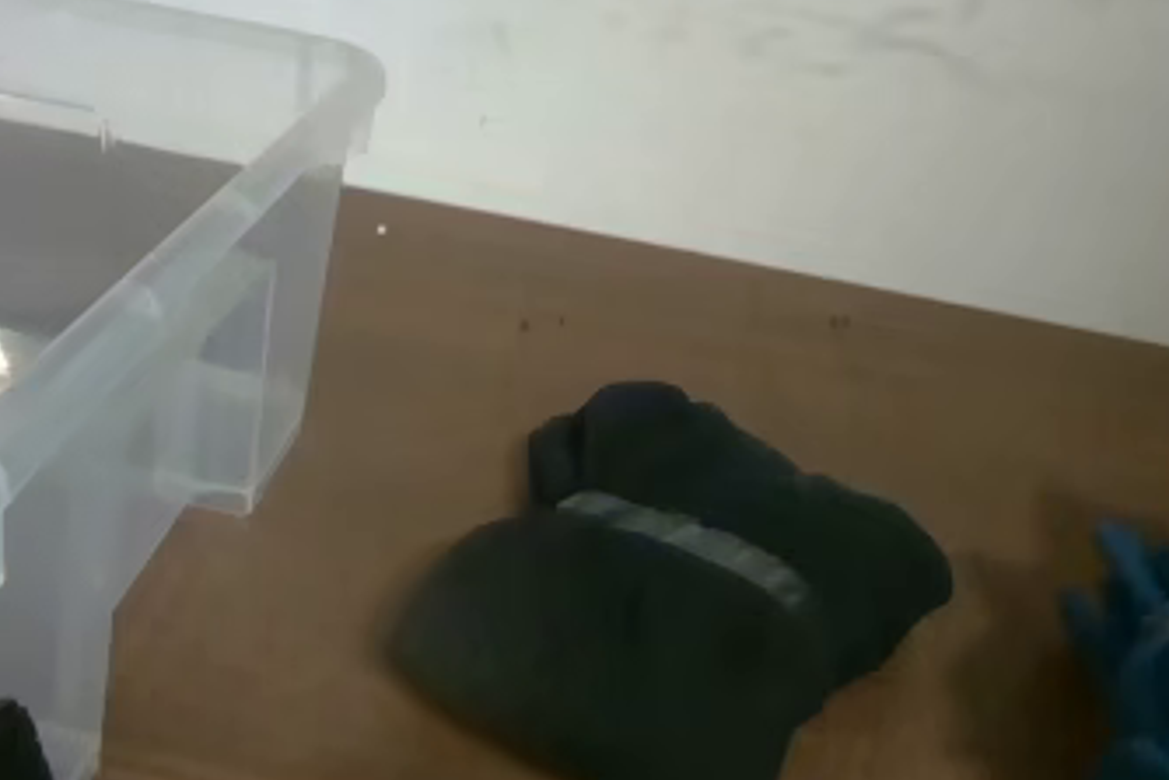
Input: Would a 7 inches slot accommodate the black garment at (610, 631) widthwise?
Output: Yes.
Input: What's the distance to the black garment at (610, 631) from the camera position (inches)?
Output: 11.8 inches.
